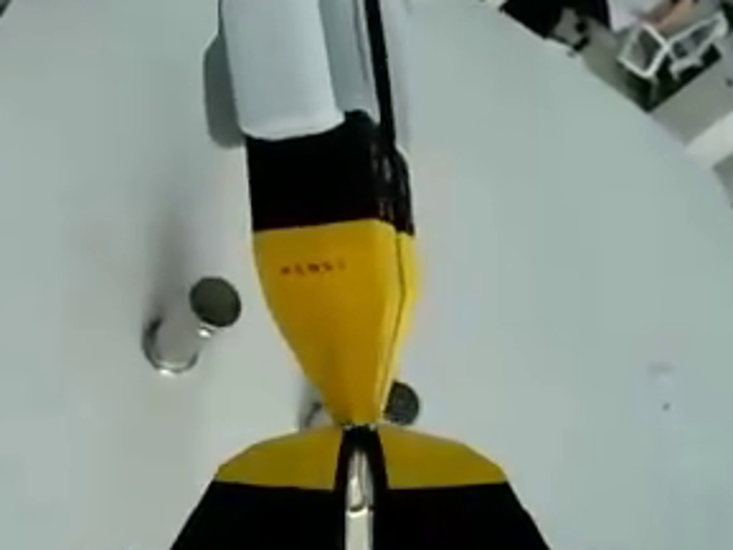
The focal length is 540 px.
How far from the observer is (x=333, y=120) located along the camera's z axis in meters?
0.095

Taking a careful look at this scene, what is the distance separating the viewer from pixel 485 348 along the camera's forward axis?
0.341 meters

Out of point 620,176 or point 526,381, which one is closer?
point 526,381

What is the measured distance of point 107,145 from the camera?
24.4 centimetres

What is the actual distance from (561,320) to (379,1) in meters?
0.327

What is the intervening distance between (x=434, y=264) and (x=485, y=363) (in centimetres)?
7.2

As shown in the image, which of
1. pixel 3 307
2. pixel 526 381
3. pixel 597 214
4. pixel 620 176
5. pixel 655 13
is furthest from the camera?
pixel 655 13

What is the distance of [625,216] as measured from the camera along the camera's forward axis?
55.4cm

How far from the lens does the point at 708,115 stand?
9.449ft

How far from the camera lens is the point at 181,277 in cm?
24.3

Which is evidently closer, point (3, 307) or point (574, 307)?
point (3, 307)

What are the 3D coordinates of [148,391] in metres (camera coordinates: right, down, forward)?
(-0.092, 0.053, 0.214)

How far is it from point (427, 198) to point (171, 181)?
17.7 cm

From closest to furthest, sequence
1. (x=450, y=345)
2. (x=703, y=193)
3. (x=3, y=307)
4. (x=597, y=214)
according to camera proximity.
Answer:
1. (x=3, y=307)
2. (x=450, y=345)
3. (x=597, y=214)
4. (x=703, y=193)

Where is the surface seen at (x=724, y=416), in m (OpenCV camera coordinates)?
(0.433, 0.189, 0.535)

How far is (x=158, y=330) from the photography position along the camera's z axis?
0.724ft

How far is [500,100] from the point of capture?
1.607 feet

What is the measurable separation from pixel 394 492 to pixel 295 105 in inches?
2.77

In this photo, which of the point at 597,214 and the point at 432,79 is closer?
the point at 432,79

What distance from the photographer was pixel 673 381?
48.0 cm

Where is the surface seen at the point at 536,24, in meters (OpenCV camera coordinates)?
(0.808, -1.132, 2.206)

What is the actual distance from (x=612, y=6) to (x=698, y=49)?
4.665 feet

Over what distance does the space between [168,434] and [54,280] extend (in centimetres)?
8.3
